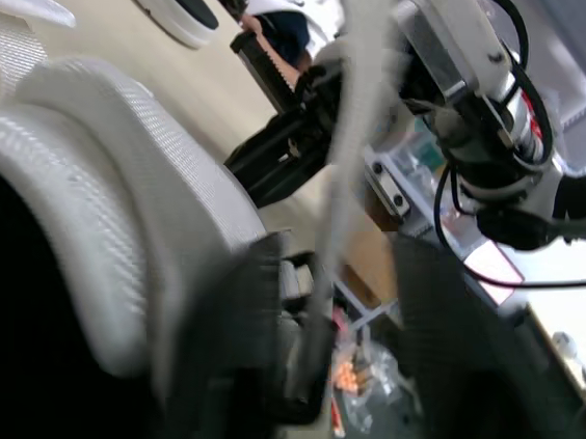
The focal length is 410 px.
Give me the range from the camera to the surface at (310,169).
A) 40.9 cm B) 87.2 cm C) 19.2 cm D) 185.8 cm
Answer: C)
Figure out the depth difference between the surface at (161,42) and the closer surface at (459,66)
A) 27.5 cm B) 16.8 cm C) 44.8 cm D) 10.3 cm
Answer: B)
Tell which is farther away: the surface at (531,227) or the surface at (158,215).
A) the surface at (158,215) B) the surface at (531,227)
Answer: B)
